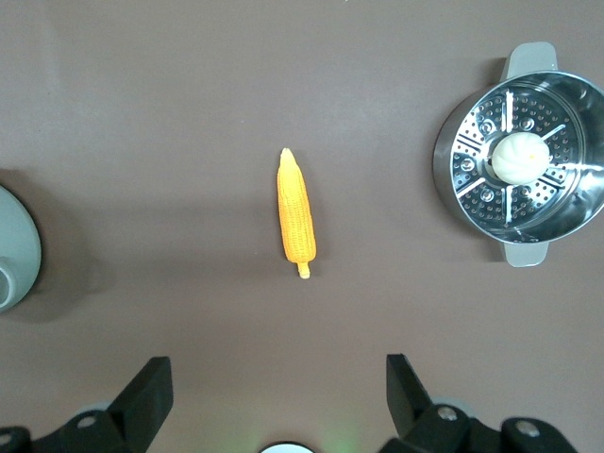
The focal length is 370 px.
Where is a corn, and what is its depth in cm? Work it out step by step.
Position in the image: (296, 230)
Endpoints: (285, 148), (304, 278)
Size in pixels = √((304 - 285)² + (278 - 148)²) = 131 px
Real size ≈ 21.0 cm
Distance = focal length · real size / size in pixels = 370 · 21.0 / 131 = 59.3 cm
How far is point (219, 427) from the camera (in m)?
0.688
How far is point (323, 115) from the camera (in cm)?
56.9
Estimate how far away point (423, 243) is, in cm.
60.5
